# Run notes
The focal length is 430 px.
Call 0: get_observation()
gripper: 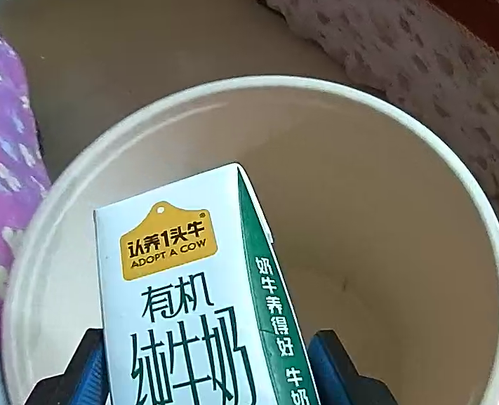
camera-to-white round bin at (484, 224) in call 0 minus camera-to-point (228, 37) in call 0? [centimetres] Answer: -67.8
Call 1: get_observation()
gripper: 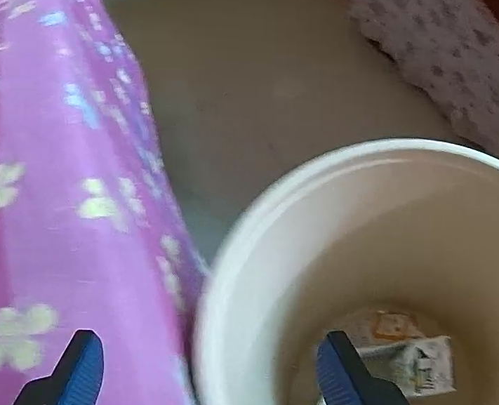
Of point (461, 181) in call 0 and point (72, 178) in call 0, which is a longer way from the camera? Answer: point (72, 178) in call 0
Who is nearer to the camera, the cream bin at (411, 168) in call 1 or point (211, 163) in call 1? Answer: cream bin at (411, 168) in call 1
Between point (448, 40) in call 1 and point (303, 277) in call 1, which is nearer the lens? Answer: point (303, 277) in call 1
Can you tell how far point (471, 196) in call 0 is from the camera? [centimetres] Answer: 19.8
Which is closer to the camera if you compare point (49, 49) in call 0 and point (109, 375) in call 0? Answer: point (109, 375) in call 0
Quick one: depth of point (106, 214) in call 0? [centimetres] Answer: 12.0
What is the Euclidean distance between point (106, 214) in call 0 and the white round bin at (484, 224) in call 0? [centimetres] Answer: 17.1
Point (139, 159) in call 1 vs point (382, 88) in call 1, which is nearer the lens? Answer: point (139, 159) in call 1
